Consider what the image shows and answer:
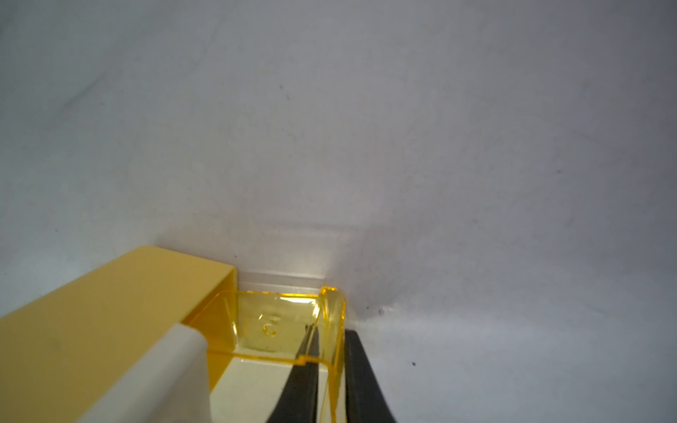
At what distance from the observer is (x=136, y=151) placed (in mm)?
95

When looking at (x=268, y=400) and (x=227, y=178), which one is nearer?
(x=227, y=178)

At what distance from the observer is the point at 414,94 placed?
0.237ft

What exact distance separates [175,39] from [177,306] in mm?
85

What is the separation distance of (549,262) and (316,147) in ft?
0.29

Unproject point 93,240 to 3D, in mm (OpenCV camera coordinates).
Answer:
(-114, 13, 114)

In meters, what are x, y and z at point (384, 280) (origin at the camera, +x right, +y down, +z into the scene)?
(0.022, 0.026, 0.095)

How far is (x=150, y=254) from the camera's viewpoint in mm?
104

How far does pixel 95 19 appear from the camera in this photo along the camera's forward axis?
0.08m

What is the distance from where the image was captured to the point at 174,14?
7.8 cm

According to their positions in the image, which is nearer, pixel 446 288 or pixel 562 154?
pixel 562 154

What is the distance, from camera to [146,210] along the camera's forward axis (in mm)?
103

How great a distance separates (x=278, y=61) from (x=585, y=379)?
0.15m

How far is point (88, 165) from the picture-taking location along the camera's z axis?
4.01 inches

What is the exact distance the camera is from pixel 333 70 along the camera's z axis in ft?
0.24

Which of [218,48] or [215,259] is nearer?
[218,48]

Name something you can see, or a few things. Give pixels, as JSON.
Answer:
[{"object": "sharpener", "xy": [110, 311]}, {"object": "clear yellow tray", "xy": [271, 322]}]

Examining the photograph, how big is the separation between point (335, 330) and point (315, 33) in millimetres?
99
